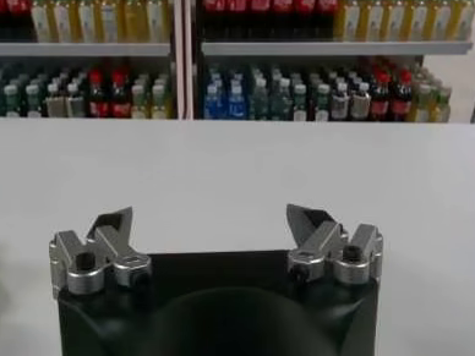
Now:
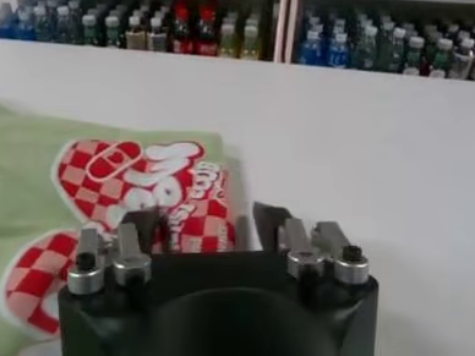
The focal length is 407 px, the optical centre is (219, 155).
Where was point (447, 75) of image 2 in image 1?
[330, 115]
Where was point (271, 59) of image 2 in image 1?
[176, 115]
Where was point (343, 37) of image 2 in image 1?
[239, 89]
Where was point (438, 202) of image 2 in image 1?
[176, 202]
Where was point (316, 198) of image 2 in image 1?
[92, 207]
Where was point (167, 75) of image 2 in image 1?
[23, 134]
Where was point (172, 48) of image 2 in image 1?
[89, 109]
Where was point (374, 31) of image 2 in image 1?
[263, 82]
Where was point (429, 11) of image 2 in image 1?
[313, 62]
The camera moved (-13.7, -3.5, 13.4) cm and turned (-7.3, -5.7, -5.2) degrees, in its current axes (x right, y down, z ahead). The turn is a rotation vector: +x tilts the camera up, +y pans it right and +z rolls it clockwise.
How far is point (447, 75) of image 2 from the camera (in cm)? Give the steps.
In image 1: (330, 115)
Lens distortion: small
Corrected for the turn = (330, 115) rotated by (7.3, 5.7, 5.2) degrees = (383, 72)
Parallax in x = 383 - 447 = -64 px
Pixels from centre = 383 - 219 = 164 px
Depth = (focal length × move right - pixels from centre × move ahead) / parallax = (407 × (-13.7) - 164 × 13.4) / (-64) = (-5575.9 - 2197.6) / (-64) = -7773.5 / (-64) = 121.5 cm
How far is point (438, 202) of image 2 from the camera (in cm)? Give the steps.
In image 1: (176, 202)
Lens distortion: small
Corrected for the turn = (176, 202) rotated by (7.3, 5.7, 5.2) degrees = (215, 148)
Parallax in x = 215 - 438 = -223 px
Pixels from centre = 215 - 219 = -4 px
Depth = (focal length × move right - pixels from centre × move ahead) / parallax = (407 × (-13.7) - (-4) × 13.4) / (-223) = (-5575.9 - (-53.6)) / (-223) = -5522.3 / (-223) = 24.8 cm
